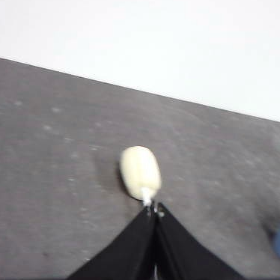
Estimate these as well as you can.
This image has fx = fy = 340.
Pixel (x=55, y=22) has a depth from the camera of 713 millimetres.
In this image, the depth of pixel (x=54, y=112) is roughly 614 millimetres.
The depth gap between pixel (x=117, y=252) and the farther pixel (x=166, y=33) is 696 millimetres.
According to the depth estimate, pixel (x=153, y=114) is 772 millimetres from the camera.
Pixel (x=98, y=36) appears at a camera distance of 751 millimetres.
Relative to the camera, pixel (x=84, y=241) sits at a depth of 384 millimetres.
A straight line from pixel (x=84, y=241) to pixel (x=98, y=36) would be 500 millimetres long.
